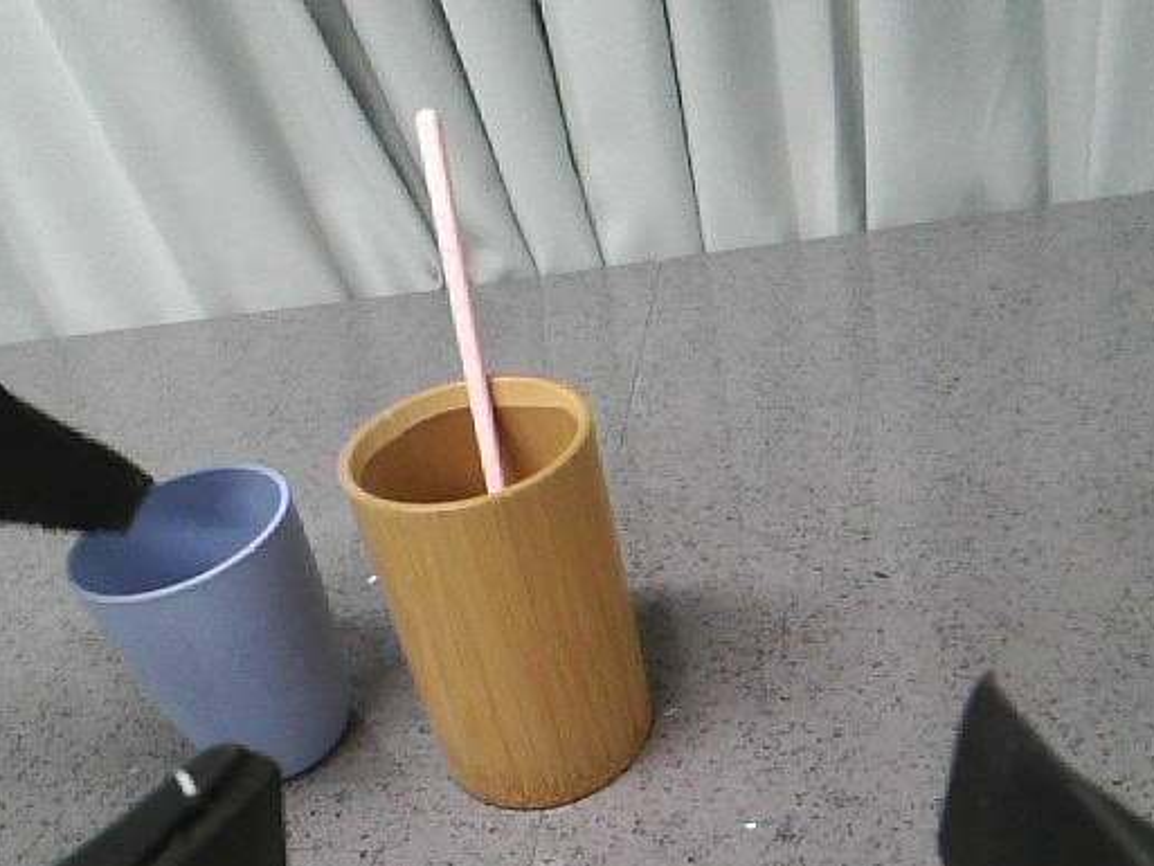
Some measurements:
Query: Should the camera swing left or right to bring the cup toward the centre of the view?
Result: left
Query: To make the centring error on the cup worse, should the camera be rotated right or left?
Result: right
